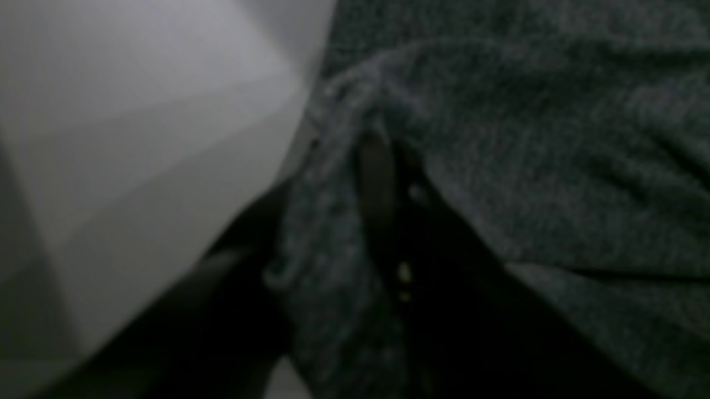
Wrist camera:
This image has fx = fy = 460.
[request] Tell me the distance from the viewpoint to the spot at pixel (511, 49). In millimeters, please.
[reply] 196 millimeters
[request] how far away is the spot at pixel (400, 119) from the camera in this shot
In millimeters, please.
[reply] 187 millimeters
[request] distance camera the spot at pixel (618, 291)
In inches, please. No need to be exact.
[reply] 8 inches
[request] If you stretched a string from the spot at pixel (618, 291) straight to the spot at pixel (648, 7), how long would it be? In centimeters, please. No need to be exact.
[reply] 13 centimeters
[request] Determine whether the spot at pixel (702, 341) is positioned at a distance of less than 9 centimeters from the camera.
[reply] no
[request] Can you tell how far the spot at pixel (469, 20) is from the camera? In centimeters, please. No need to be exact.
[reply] 20 centimeters
